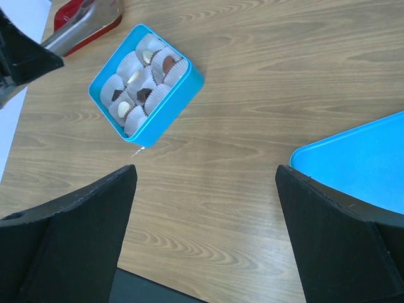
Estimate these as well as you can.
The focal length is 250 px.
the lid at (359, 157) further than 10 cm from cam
Yes.

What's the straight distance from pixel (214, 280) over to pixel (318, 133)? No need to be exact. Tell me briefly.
approx 27 cm

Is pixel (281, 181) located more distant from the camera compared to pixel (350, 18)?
No.

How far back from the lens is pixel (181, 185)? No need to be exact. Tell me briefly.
43 cm, roughly.

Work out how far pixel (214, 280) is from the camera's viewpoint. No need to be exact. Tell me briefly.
I'd estimate 36 cm.

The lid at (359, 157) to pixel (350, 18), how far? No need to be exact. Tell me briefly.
They're about 22 cm apart.

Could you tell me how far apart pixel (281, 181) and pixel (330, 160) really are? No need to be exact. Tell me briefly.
Best guess: 24 cm.

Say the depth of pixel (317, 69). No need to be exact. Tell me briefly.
That's 37 cm.

